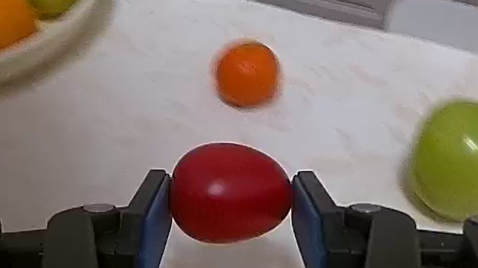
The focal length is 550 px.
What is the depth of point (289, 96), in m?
0.309
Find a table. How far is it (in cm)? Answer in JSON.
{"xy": [338, 109], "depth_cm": 29.8}
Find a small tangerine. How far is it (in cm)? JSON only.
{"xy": [248, 73], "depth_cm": 29.3}
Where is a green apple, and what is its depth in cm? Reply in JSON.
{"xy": [465, 159], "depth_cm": 21.2}
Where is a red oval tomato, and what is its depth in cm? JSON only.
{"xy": [229, 192], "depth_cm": 12.9}
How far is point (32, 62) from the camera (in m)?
0.318
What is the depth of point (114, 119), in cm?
30.0
